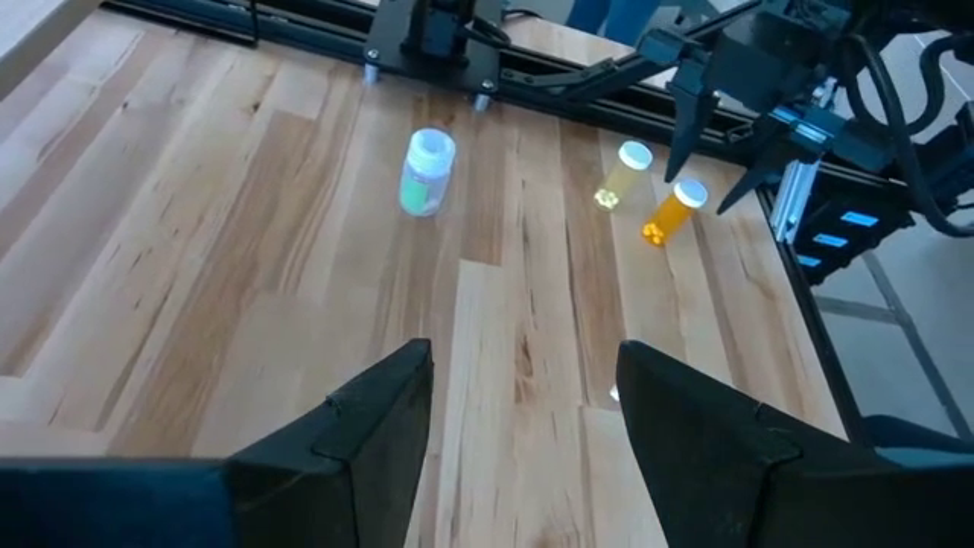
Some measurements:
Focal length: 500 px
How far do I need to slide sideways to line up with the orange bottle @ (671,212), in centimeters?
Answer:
right 14.1 cm
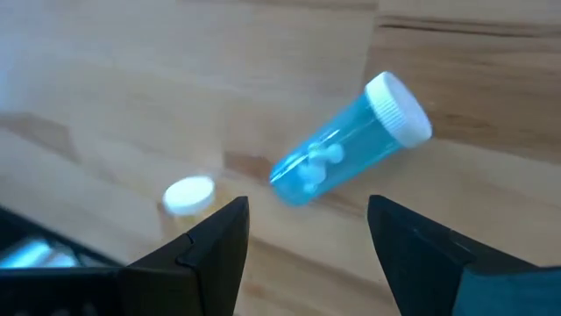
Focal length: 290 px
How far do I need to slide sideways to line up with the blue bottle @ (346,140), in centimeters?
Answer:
right 1.2 cm
